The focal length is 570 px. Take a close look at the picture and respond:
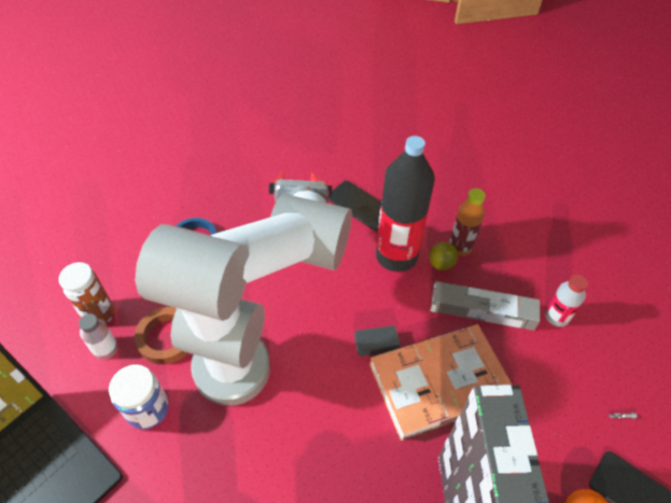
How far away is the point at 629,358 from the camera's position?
105.4cm

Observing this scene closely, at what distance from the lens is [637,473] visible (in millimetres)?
924

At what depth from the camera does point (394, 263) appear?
1.138 metres

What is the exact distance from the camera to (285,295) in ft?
3.687

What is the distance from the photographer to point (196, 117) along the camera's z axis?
1.435 m

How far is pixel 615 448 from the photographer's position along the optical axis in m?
0.955

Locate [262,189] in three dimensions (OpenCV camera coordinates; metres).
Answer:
(-0.167, -0.142, 1.293)

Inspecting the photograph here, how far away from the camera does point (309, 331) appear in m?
1.077

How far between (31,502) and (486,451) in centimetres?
69.5

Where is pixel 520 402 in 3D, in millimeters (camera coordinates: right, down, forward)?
(226, 184, 702)

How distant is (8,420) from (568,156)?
1.280 m

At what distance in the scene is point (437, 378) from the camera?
992 mm

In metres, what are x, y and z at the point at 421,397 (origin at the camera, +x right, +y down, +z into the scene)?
(0.145, 0.248, 0.970)

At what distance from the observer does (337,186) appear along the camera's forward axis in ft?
4.227

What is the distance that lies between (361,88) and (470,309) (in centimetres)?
71.9

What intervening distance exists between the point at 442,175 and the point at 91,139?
33.49 inches

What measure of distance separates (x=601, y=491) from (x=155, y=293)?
0.746m
